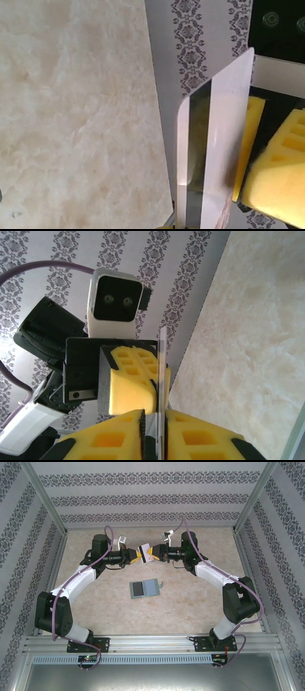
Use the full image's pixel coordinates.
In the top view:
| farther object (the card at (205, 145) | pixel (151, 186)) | pixel (151, 186) |
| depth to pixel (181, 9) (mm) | 739 |
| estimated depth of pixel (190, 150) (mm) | 83 |
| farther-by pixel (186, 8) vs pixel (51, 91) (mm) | 326 |
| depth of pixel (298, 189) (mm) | 112 |
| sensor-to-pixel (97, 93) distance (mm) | 504 |
